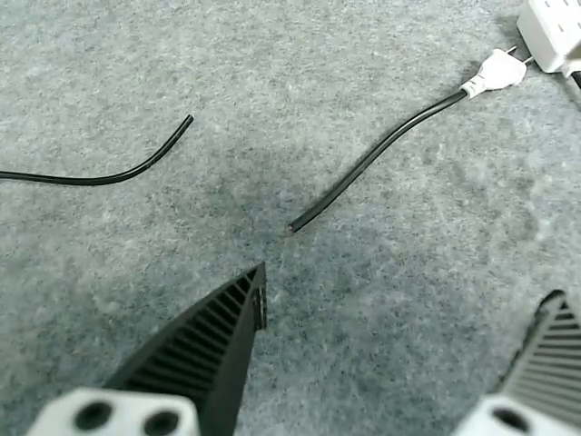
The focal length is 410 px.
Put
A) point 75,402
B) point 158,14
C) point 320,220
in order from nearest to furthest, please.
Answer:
point 75,402 < point 320,220 < point 158,14

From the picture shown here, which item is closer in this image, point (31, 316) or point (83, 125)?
point (31, 316)

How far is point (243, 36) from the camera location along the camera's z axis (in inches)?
11.20

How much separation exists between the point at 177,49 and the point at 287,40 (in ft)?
0.248

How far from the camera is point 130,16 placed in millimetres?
303

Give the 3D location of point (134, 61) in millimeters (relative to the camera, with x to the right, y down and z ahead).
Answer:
(-105, -106, 279)

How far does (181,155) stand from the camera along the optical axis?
238 mm

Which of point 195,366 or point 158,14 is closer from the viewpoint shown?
point 195,366

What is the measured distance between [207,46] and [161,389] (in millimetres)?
252

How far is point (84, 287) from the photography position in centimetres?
20.2

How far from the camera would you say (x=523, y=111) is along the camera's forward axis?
0.237 m

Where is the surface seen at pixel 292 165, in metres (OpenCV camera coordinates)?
(0.002, -0.029, 0.229)

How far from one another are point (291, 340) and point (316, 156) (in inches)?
4.01

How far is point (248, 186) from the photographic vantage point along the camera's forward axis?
22.4 centimetres

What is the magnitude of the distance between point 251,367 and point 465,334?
0.095 metres

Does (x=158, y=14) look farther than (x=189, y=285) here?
Yes

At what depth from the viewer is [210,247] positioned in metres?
0.208

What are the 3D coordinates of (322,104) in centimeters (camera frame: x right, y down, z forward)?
(2.0, -6.9, 25.0)

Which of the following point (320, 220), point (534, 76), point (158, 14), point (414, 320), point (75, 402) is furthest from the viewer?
point (158, 14)

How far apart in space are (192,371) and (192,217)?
0.451ft

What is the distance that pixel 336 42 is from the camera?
0.905ft

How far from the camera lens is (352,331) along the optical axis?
7.25 inches
